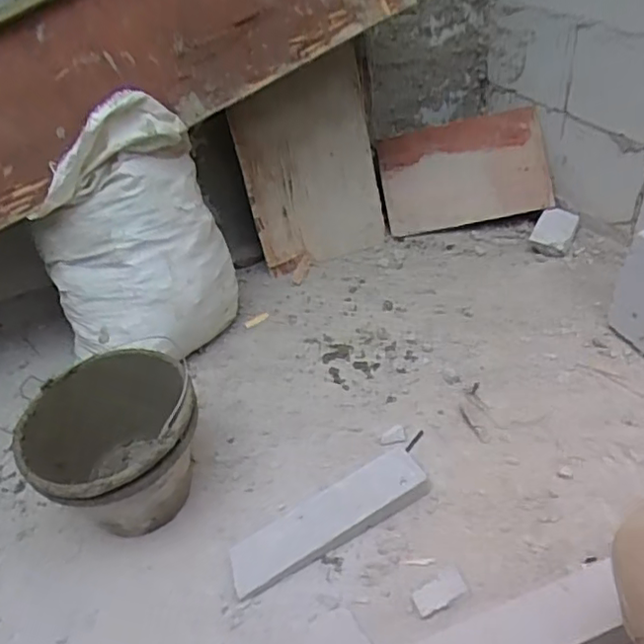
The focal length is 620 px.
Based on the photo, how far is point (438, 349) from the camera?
3.892 ft

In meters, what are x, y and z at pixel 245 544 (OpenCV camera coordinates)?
(-0.111, 0.323, 0.893)

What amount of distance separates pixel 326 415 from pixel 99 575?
1.420ft

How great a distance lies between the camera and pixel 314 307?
4.422ft

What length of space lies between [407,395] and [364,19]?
82.9 centimetres

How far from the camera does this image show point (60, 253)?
114.6 centimetres

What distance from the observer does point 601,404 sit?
104.3 centimetres

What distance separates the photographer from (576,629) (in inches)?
28.07

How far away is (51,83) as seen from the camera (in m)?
1.077

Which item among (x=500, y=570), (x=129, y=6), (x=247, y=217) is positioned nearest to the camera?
(x=500, y=570)

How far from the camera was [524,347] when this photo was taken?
1170 millimetres

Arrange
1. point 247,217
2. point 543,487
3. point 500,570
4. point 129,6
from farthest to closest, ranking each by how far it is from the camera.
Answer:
point 247,217 > point 129,6 > point 543,487 > point 500,570

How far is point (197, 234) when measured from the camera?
116.5 centimetres

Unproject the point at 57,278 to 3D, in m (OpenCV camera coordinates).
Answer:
(-0.505, -0.084, 1.177)

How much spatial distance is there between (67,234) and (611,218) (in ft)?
3.769

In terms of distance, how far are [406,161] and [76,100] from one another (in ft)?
2.640

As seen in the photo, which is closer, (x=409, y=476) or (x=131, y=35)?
(x=409, y=476)

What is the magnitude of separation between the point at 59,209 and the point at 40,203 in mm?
38

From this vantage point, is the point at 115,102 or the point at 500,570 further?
the point at 115,102

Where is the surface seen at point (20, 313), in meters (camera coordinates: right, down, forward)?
(-0.684, -0.019, 1.396)

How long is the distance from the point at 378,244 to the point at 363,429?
563 millimetres

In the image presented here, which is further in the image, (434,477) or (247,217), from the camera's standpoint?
(247,217)

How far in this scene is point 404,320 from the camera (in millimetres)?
1269
